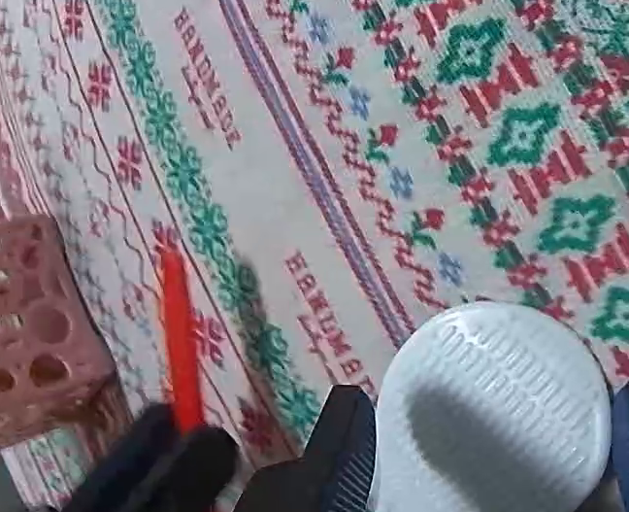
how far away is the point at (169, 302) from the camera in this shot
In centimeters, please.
19.3 cm
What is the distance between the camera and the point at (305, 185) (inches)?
5.9 in
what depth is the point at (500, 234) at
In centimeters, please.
11.8 cm
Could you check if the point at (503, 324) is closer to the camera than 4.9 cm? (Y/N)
N
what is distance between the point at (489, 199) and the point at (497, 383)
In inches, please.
1.3 in
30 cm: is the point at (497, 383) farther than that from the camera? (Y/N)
N
